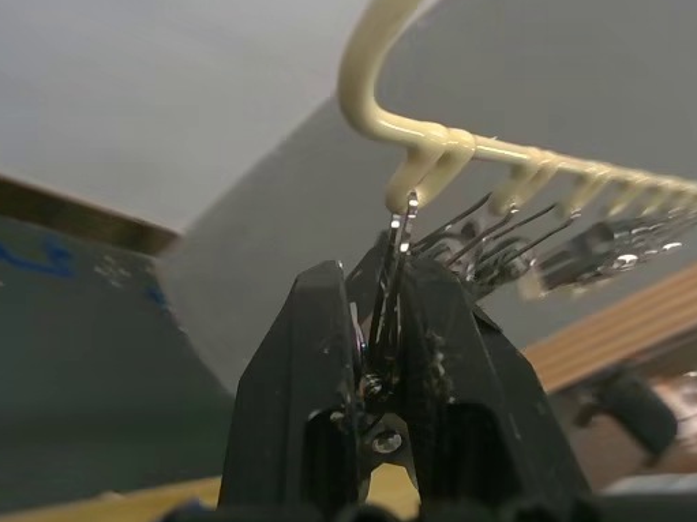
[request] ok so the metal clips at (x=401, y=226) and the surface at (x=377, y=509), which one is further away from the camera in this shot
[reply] the metal clips at (x=401, y=226)
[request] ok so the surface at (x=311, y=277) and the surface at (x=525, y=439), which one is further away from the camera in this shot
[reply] the surface at (x=311, y=277)
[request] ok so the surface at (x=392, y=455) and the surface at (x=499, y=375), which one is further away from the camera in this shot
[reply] the surface at (x=392, y=455)
